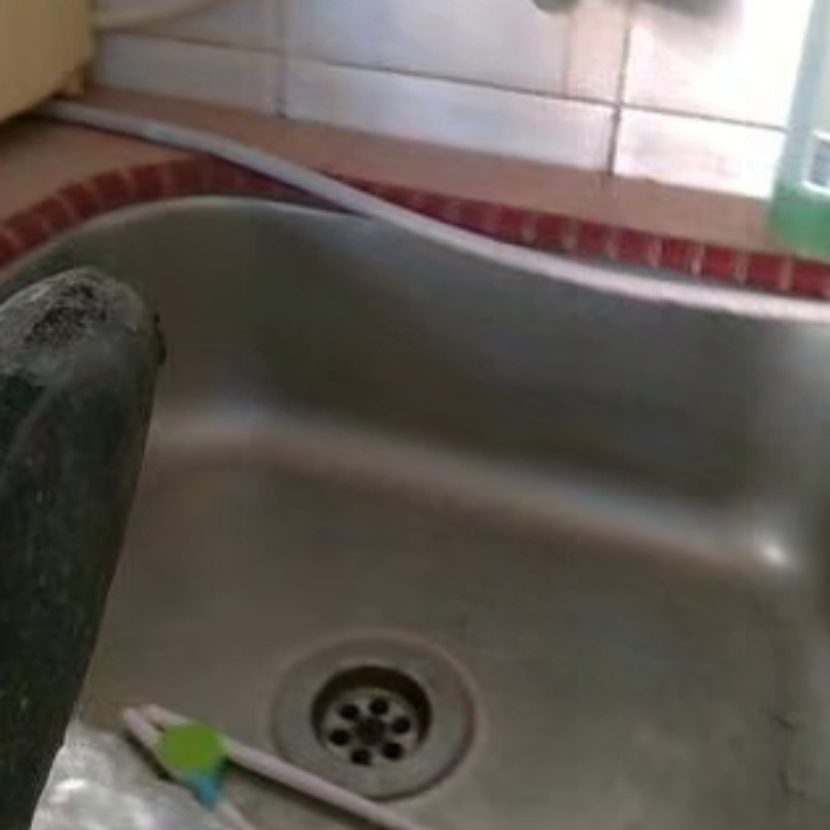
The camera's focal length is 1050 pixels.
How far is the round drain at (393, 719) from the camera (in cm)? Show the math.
Physical size ≈ 8.5 cm
Edges: (289, 673), (464, 751)
Size in pixels = √((464 - 289)² + (751 - 673)²) = 192 px
Depth = focal length · physical size / size in pixels = 1050 · 8.5 / 192 = 46.5 cm
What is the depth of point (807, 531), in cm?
47.6
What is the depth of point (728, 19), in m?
0.51
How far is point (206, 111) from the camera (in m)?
0.61
